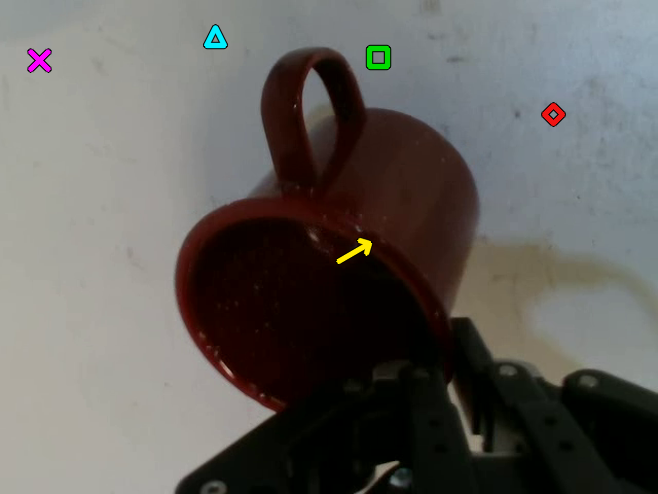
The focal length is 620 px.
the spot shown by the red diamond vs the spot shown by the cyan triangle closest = the spot shown by the red diamond
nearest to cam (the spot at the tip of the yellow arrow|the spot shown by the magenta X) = the spot at the tip of the yellow arrow
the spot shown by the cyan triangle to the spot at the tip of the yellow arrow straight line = 192 mm
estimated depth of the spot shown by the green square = 286 mm
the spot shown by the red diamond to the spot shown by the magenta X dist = 260 mm
